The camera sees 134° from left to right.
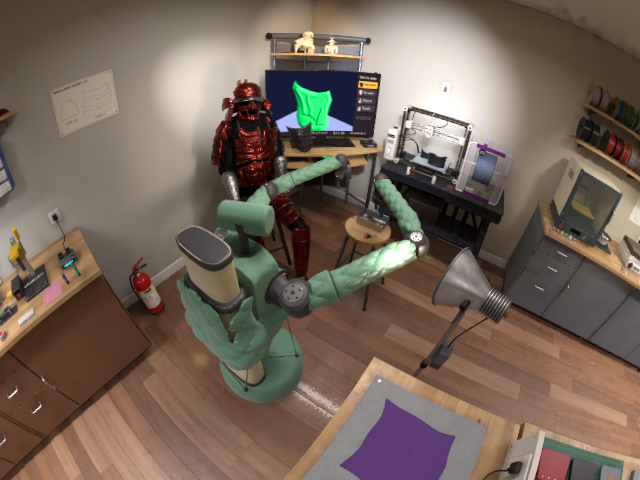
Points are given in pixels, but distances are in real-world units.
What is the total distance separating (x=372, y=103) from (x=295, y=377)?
2338 mm

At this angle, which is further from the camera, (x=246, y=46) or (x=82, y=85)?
(x=246, y=46)

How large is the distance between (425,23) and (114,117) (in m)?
2.520

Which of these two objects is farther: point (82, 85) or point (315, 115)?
point (315, 115)

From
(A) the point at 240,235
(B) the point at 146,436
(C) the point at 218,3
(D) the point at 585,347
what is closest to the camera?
(A) the point at 240,235

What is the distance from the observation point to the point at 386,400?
0.726m

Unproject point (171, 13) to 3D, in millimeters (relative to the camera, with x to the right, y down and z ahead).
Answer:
(-999, -1523, 1198)

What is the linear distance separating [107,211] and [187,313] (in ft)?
3.709

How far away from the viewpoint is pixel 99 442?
1010mm

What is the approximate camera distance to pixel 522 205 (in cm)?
206.9

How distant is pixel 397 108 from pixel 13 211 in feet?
10.332

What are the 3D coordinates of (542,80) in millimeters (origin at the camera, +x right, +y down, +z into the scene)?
(1792, -1285, 1417)

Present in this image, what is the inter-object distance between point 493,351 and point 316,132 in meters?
2.449

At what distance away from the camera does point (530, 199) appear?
1991 mm

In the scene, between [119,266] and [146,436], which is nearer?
[146,436]

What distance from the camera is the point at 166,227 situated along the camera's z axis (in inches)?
79.38

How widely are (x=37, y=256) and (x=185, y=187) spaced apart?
51.15 inches

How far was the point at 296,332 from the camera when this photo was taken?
1891mm

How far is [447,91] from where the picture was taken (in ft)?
6.497

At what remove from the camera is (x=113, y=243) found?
1624mm

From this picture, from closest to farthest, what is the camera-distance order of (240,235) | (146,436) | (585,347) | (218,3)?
(240,235), (146,436), (218,3), (585,347)

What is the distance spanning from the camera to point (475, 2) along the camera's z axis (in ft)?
4.493

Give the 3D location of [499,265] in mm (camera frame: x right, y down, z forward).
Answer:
(1922, 273, 2492)
